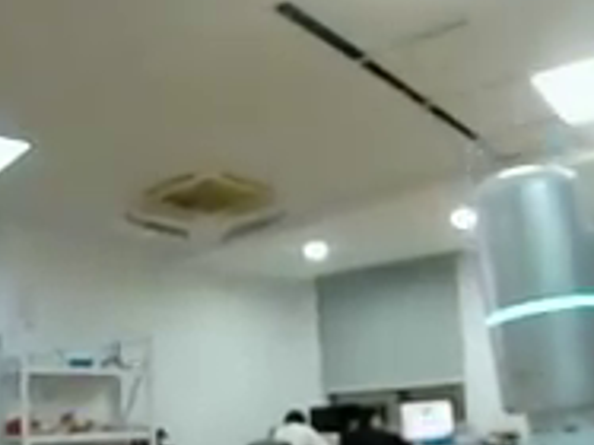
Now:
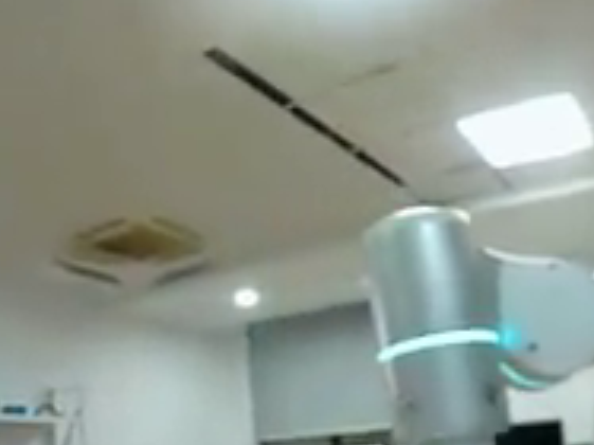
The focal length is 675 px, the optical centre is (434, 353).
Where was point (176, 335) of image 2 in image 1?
[245, 287]
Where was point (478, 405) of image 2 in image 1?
[590, 372]
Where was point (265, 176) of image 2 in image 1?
[336, 130]
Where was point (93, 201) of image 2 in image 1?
[162, 156]
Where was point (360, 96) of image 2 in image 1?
[433, 51]
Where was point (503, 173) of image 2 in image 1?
[577, 128]
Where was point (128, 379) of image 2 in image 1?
[196, 332]
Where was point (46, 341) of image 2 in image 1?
[113, 295]
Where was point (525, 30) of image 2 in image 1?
out of view
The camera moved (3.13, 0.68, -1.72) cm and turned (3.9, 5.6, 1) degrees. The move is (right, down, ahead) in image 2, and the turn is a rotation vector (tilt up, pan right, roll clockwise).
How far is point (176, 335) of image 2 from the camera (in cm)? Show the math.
In image 1: (245, 287)
Lens distortion: too large to triangulate
Depth by eye: about 566.4 cm
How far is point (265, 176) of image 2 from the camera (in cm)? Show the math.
In image 1: (336, 130)
Lens distortion: too large to triangulate
Depth by eye: about 361.7 cm
